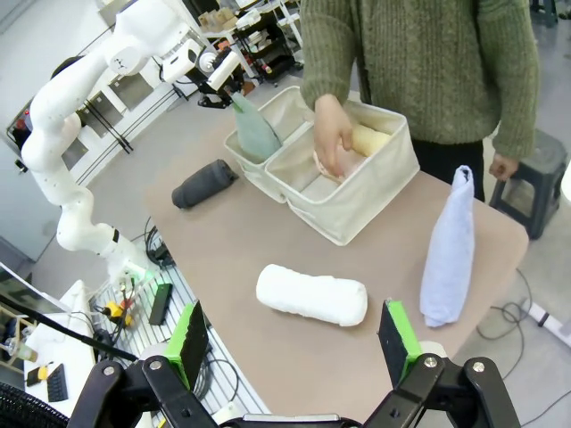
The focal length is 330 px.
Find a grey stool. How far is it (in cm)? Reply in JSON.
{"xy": [542, 169], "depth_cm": 102.6}
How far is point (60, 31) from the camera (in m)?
2.859
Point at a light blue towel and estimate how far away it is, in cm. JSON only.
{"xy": [444, 287], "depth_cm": 48.2}
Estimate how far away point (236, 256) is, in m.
0.807
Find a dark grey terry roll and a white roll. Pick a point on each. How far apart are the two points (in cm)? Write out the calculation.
Dark grey terry roll: at (212, 177), depth ≈ 94.7 cm
White roll: at (330, 299), depth ≈ 55.2 cm
Offset in the image plane ≈ 39.9 cm
Depth offset = 94.7 - 55.2 = 39.5 cm
Straight-line distance = √(offset in the image plane² + depth offset²) = √(39.9² + 39.5²) = 56.1 cm
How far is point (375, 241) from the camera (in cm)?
66.4
